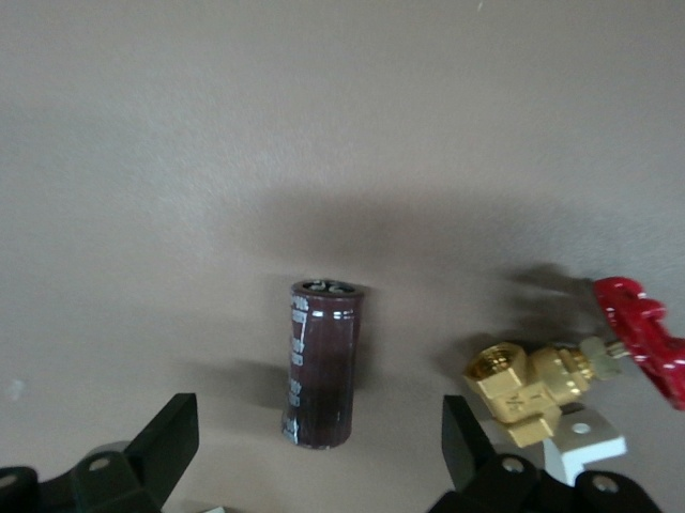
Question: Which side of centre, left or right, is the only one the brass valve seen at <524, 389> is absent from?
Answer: left

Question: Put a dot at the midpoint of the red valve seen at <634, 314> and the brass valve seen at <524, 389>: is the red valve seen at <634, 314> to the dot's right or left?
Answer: right

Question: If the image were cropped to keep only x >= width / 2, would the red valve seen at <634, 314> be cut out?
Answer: no

